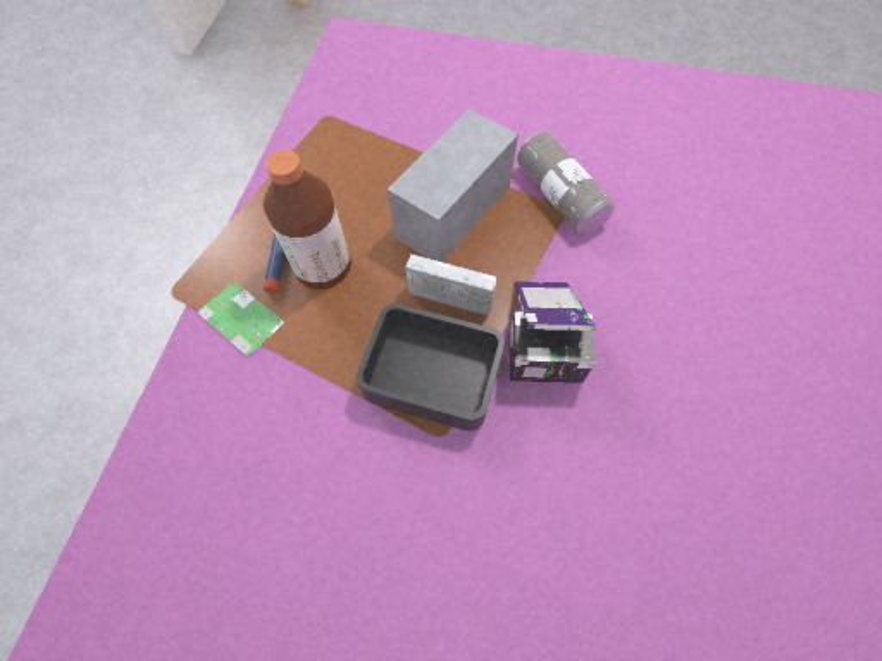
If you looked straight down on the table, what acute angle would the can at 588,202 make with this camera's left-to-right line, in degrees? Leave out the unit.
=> 60
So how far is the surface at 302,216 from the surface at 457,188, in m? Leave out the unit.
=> 0.17
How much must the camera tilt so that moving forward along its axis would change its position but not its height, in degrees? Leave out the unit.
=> 64
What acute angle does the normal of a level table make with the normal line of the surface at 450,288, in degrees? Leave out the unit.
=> 89
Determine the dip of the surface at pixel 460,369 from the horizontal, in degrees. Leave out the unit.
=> 0
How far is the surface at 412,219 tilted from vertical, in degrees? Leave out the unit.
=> 0
